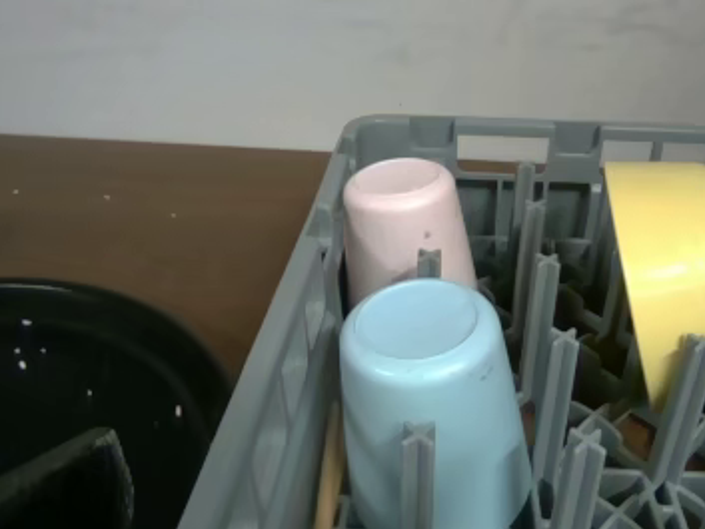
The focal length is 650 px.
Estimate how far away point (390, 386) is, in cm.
21.1
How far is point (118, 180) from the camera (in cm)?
57.0
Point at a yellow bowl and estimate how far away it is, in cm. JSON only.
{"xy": [682, 240], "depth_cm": 25.4}
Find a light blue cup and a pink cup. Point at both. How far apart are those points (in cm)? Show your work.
Light blue cup: pixel (424, 346), depth ≈ 21.8 cm
Pink cup: pixel (402, 192), depth ≈ 30.9 cm
Offset across the image ≈ 5.8 cm
Depth offset = 30.9 - 21.8 = 9.1 cm
Straight-line distance = √(offset across the image² + depth offset²) = √(5.8² + 9.1²) = 10.8 cm
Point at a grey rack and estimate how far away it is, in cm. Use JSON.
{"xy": [624, 500], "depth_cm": 27.7}
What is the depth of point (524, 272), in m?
0.369
